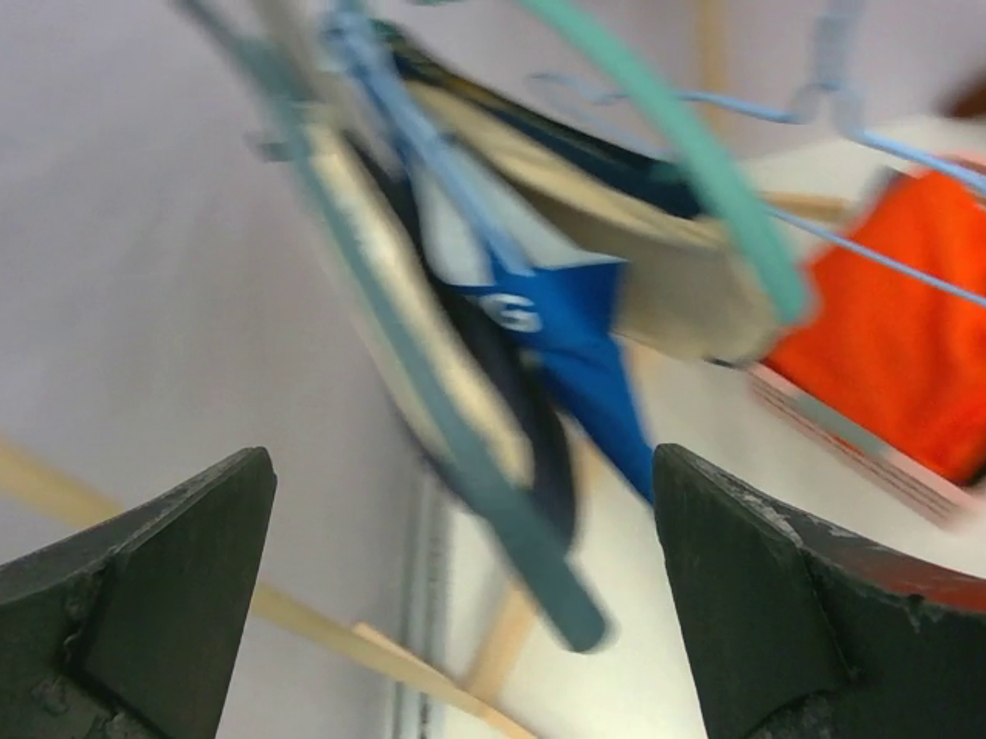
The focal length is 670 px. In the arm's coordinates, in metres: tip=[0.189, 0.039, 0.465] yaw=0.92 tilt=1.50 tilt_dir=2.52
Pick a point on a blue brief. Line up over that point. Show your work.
Blue brief: at (583, 331)
Where the gripper would land: (686, 721)
Offset right in the image ≈ 0.022 m, ignoring height (the point only appears left of the landing spot because of the viewpoint)
Offset up in the image ≈ 0.071 m
Image right, in the arm's axes = (cos(yaw), sin(yaw)) = (cos(0.92), sin(0.92)) = (0.606, 0.796)
Image up, in the arm's axes = (-sin(yaw), cos(yaw)) = (-0.796, 0.606)
Move = offset right × image right + offset up × image up = 0.022 × (0.606, 0.796) + 0.071 × (-0.796, 0.606) = (-0.043, 0.061) m
New position = tip + move = (0.189, 0.039) + (-0.043, 0.061) = (0.146, 0.100) m
Length of the move = √((-0.043)² + 0.061²) = 0.075 m
Lined up before the move (within 0.02 m)? 0.075 ≥ 0.02, so no
